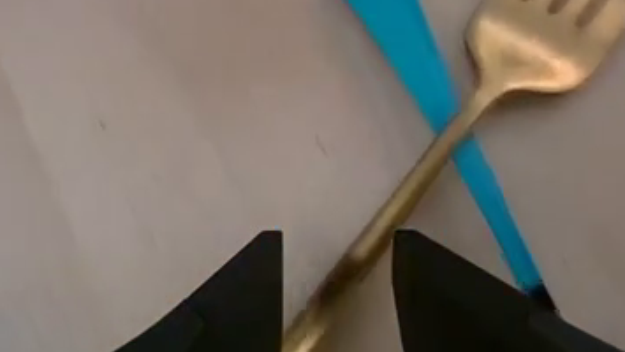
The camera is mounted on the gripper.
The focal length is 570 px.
Along the approach direction, how far is the gold handle past the fingertips (meters)? Answer: Approximately 0.010 m
Am I to the right of the gold fork, meaning I should slide left? (yes/no) Answer: No
how far in front of the tool tip is the gold fork, along the approach
(in meters) Answer: Approximately 0.026 m
Up or down in my own frame, to aim at the gold fork? Answer: Up
In gripper terms, how much left/right and up/down until the tool tip points at the gold handle (meters)? Answer: 0.005 m right, then 0.009 m down
